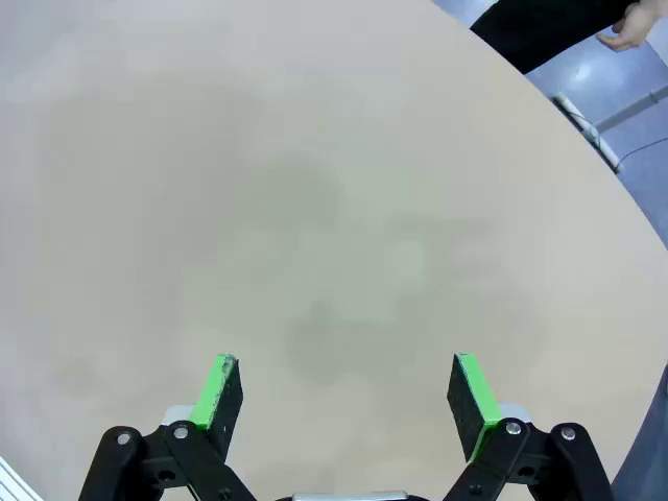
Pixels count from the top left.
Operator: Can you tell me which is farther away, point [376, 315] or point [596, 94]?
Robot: point [596, 94]
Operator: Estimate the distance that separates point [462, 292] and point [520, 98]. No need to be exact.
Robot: roughly 20 cm
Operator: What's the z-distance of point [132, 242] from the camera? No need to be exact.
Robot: roughly 24 cm
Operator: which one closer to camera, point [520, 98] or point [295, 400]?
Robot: point [295, 400]
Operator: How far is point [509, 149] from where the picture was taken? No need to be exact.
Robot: roughly 30 cm
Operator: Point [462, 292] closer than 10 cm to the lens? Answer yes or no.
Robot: no
